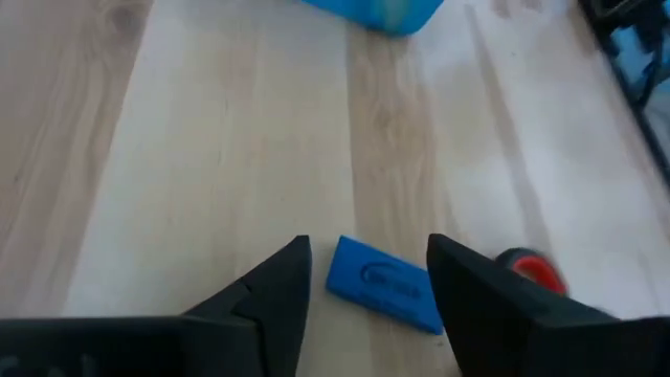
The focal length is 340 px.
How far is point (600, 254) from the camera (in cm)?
18.4
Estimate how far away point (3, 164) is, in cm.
10.1
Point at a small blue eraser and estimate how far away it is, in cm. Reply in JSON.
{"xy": [373, 279], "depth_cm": 12.3}
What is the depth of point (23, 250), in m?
0.09
